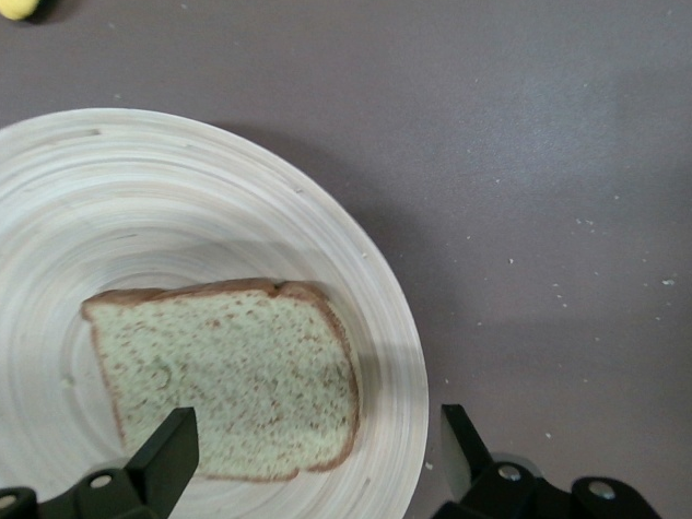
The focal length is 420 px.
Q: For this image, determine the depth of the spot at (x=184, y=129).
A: I'd estimate 0.192 meters.
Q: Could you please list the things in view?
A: I can see a slice of bread, a round plate, a grey surface with crumbs, two black gripper fingers and part of a yellow object in the corner.
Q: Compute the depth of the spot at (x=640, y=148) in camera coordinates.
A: Roughly 0.215 meters from the viewpoint.
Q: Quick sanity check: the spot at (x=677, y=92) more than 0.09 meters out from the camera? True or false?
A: True.
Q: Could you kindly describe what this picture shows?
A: A slice of bread with a brown crust lies on a round, whitish plate with a swirled pattern, on a grey surface dotted with crumbs, with black gripper fingers at the bottom edge.
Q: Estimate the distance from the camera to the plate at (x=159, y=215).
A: Around 0.217 meters.
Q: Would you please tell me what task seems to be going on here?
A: The gripper seems to be either picking up a slice of bread from a plate or placing it there.
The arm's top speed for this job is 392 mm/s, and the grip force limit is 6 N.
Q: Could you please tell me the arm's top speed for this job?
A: The arm's top speed for this job is 392 mm/s.
